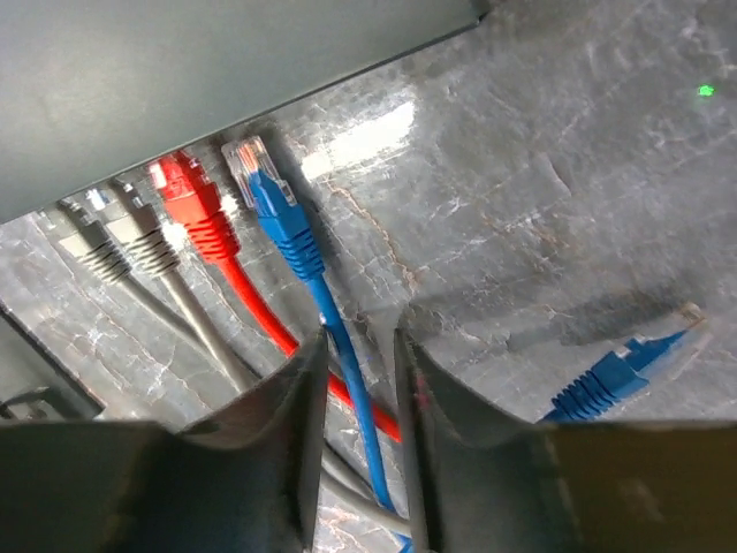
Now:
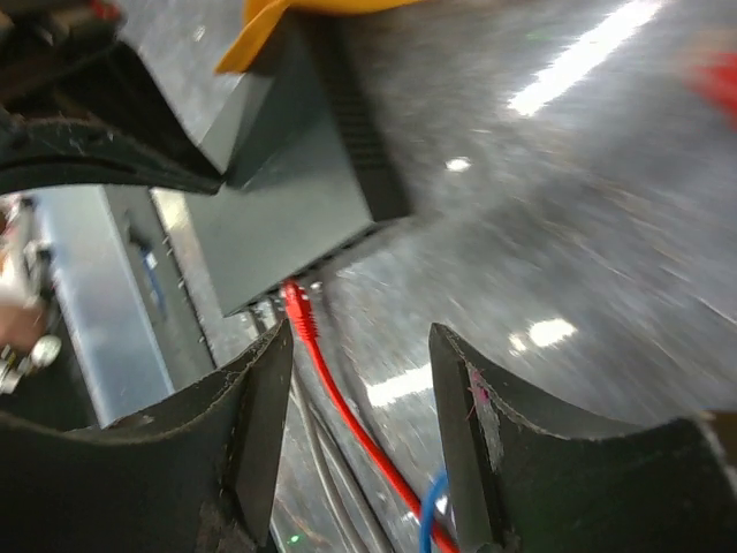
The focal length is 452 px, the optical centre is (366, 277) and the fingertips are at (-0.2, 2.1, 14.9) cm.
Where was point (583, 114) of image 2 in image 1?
out of view
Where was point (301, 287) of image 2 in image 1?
[196, 164]
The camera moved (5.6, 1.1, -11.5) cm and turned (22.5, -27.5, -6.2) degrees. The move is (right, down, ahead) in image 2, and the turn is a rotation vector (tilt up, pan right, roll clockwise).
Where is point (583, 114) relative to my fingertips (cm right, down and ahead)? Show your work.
In image 1: out of view, so can't triangulate
Depth by eye ~ 13.7 cm
Right of the camera = (x - centre x) * depth / focal length = (583 - 366) * 13.7 / 452 = 6.6 cm
Down from the camera = (y - centre y) * depth / focal length = (114 - 277) * 13.7 / 452 = -4.9 cm
From the fingertips = (right, down, depth) - fingertips = (6.6, -4.9, 13.7) - (-0.2, 2.1, 14.9) = (6.8, -7.0, -1.2) cm
Would closing now pinch that exact spot? no
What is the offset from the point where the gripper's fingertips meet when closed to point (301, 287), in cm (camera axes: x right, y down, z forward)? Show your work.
In image 1: (196, 164)
Lens distortion: small
With the camera's turn undone = (196, 164) rotated by (-22.5, 27.5, 6.2) degrees = (427, 344)
Shift in x = 427 - 301 = 126 px
Pixels from centre = 427 - 366 = 61 px
Depth = (focal length * move right - pixels from centre * move ahead) / shift = (452 * 5.6 - 61 * (-11.5)) / 126 = (2531.2 - (-701.5)) / 126 = 3232.7 / 126 = 25.7 cm
Right of the camera = (x - centre x) * depth / focal length = (301 - 366) * 25.7 / 452 = -3.7 cm
Down from the camera = (y - centre y) * depth / focal length = (287 - 277) * 25.7 / 452 = 0.6 cm
From the fingertips = (right, down, depth) - fingertips = (-3.7, 0.6, 25.7) - (-0.2, 2.1, 14.9) = (-3.5, -1.5, 10.8) cm
Would closing now pinch that exact spot? no
